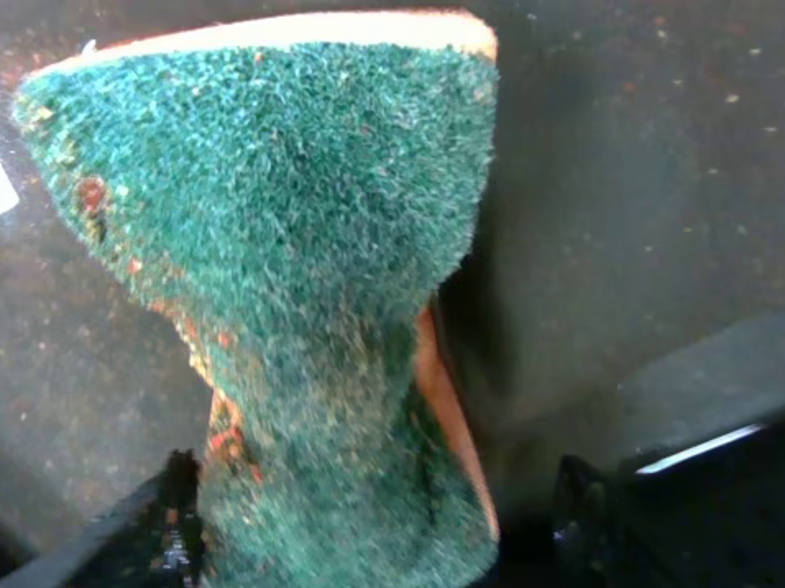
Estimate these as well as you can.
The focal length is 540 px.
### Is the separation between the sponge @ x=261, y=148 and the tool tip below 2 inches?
no

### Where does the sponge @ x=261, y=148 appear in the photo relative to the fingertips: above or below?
above

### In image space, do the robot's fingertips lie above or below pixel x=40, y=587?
above

